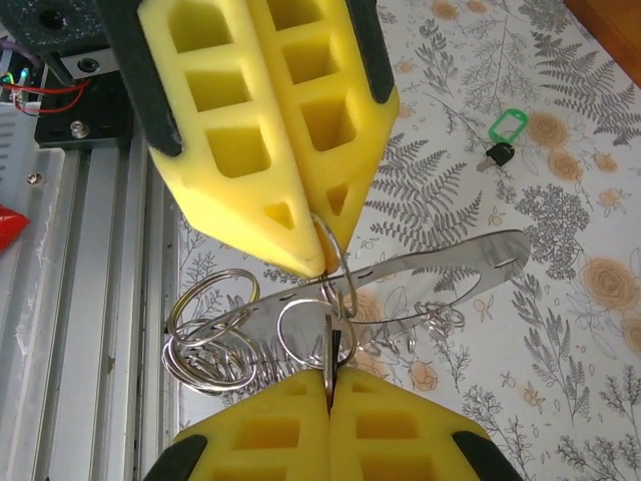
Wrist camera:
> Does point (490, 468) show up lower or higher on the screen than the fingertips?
lower
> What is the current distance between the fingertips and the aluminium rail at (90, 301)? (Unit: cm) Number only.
22.4
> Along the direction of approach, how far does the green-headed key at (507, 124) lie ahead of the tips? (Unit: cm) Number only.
28.7
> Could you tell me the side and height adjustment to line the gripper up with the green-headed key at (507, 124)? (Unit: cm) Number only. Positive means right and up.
[16.5, 1.8]
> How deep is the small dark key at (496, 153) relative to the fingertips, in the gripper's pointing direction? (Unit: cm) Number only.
25.8
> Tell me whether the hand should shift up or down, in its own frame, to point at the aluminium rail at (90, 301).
down
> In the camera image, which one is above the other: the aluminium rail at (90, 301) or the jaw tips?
the aluminium rail at (90, 301)
